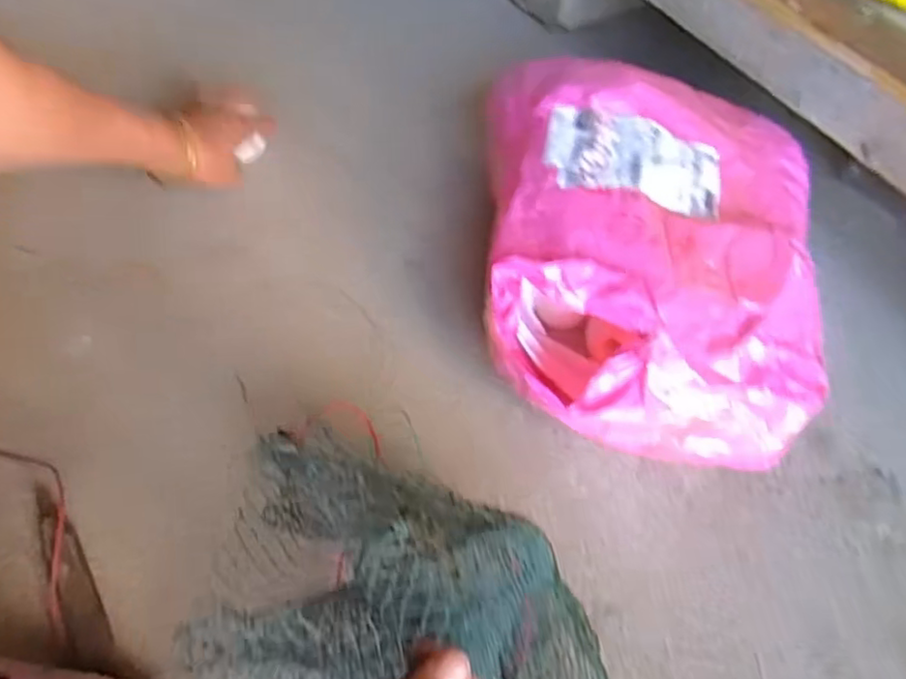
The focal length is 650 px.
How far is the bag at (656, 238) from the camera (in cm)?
51.0
